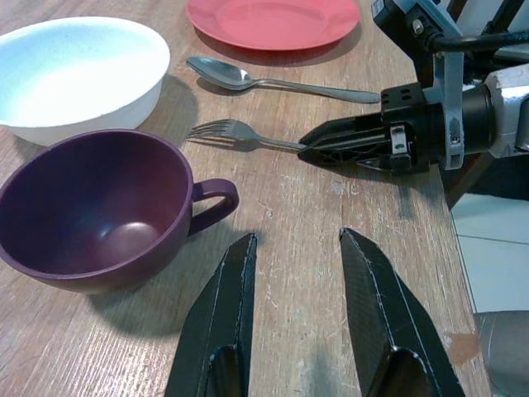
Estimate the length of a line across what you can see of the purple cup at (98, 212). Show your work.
Real size: about 9.5 cm
Endpoints: (24, 273), (176, 148)
Size in pixels = sqrt((176 - 24)^2 + (273 - 148)^2) = 197 px
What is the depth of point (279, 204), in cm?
25.0
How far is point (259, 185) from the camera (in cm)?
26.0
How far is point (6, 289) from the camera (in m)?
0.203
